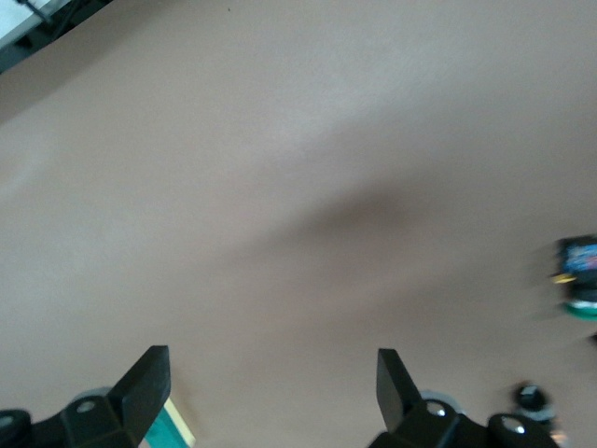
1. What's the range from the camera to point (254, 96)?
37.5 centimeters.
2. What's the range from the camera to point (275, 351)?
45.4 centimeters.
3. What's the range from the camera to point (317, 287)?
42.2 centimeters.
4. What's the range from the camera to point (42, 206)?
45.0 centimeters.
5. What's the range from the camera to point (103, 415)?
10.3 centimeters.
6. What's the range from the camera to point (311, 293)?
42.5 centimeters.
